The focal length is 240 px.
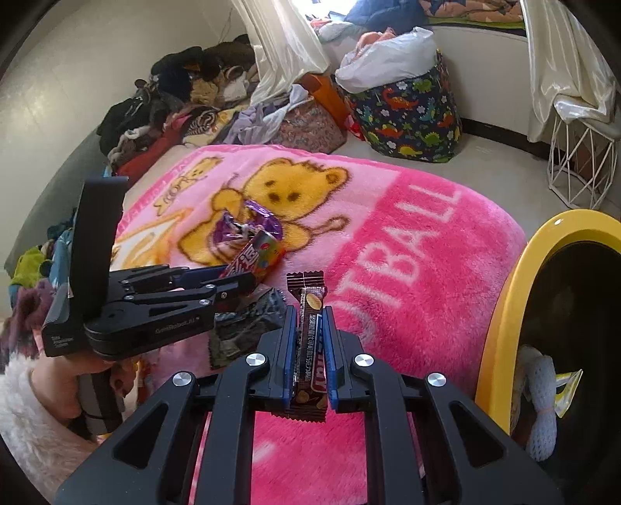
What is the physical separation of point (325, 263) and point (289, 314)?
95 millimetres

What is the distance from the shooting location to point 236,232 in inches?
9.93

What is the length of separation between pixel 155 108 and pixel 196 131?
14.59 inches

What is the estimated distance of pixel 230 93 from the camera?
1.266m

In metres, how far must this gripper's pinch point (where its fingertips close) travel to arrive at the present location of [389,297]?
0.066

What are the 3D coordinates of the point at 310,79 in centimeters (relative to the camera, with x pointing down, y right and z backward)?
(-108.0, 0.7, -118.5)

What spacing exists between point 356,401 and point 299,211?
22.1 centimetres

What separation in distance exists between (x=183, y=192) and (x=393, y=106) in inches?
33.72

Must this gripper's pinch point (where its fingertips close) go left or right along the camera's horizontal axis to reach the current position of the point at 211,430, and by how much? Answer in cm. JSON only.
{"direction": "left", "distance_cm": 2.7}

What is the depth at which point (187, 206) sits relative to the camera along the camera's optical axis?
40.0cm

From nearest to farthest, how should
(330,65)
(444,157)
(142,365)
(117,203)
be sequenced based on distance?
(117,203)
(142,365)
(444,157)
(330,65)

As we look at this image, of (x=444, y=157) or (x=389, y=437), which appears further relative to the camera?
(x=444, y=157)

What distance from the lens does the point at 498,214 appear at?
0.592 feet

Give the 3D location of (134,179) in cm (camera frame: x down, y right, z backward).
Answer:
(-45.2, -104.9, -109.3)

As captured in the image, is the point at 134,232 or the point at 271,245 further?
the point at 134,232

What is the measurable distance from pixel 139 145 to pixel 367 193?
1.611 meters

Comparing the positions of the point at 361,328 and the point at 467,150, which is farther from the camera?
the point at 467,150

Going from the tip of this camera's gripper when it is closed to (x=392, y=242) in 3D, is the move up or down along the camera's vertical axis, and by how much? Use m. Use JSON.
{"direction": "up", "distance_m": 0.047}

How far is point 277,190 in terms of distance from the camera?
0.949ft

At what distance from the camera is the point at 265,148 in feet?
1.298

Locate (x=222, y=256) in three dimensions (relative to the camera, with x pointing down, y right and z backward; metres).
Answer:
(0.003, -0.099, -0.260)

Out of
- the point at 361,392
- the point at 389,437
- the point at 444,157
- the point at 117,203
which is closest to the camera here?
the point at 389,437

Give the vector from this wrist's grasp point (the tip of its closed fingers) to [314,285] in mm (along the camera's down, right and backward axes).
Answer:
(-19, 2, -8)

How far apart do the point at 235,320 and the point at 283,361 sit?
0.373 feet

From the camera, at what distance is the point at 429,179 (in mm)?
221

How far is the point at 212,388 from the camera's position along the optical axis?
0.069 meters

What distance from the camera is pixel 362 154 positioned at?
3.944 ft
